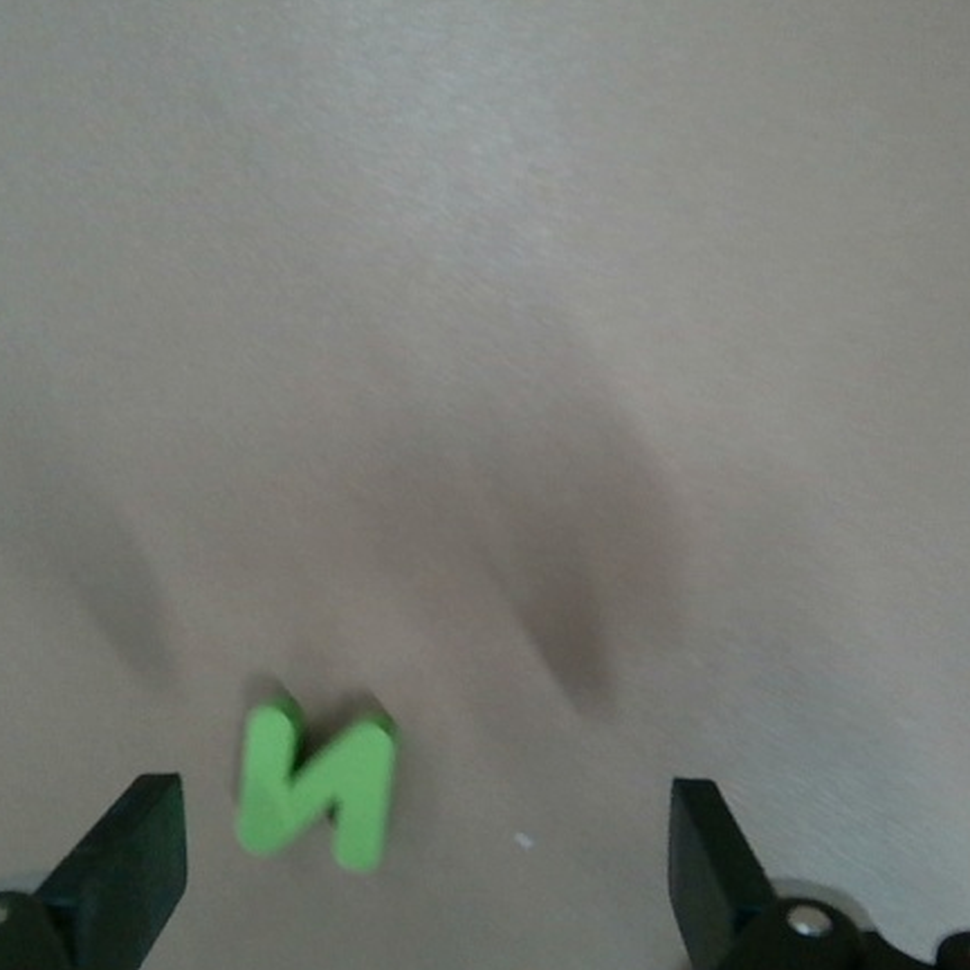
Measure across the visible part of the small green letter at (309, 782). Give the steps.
True span ≈ 3.1 cm
Edges: (243, 771), (391, 796)
Span in the image = sqrt((391 - 243)^2 + (796 - 771)^2) = 150 px
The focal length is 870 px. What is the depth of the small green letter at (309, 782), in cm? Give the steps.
Depth = focal length * true span / span in the image = 870 * 3.1 / 150 = 18.0 cm
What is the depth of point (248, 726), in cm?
18.5
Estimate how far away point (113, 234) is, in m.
0.172
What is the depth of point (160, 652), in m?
0.183
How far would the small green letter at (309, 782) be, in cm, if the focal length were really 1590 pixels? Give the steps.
Depth = focal length * true span / span in the image = 1590 * 3.1 / 150 = 32.9 cm
